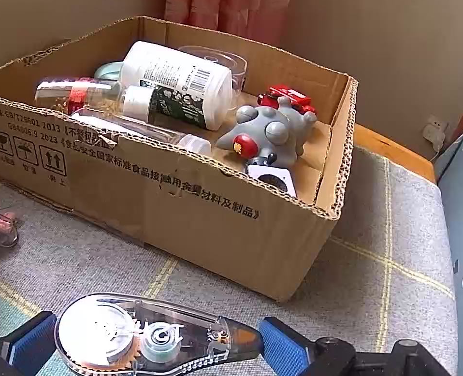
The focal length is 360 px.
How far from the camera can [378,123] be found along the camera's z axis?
1350 millimetres

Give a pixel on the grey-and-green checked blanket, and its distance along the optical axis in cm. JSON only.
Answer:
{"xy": [99, 252], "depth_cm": 21.4}

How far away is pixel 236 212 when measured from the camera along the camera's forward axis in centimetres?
17.9

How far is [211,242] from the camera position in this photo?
0.653 feet

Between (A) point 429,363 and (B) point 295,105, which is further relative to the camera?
(B) point 295,105

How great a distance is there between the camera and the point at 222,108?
285 mm

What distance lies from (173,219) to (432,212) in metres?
0.284

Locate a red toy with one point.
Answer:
[295, 96]

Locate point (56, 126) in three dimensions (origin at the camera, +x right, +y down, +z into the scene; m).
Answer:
(-0.096, -0.038, 0.184)

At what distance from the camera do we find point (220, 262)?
20.6 cm

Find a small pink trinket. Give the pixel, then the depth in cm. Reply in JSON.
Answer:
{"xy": [0, 224], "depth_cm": 19.1}

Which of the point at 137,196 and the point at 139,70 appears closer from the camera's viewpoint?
the point at 137,196

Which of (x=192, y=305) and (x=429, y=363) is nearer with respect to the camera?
(x=429, y=363)

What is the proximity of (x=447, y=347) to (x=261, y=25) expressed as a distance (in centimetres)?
91.9

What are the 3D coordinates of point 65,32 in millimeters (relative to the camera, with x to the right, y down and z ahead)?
(-252, -262, 500)

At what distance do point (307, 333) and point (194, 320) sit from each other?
0.103m

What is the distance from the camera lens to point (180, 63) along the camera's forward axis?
27.2 cm

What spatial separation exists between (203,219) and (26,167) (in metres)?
0.130

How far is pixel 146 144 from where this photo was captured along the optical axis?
6.84 inches

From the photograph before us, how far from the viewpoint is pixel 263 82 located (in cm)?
38.9
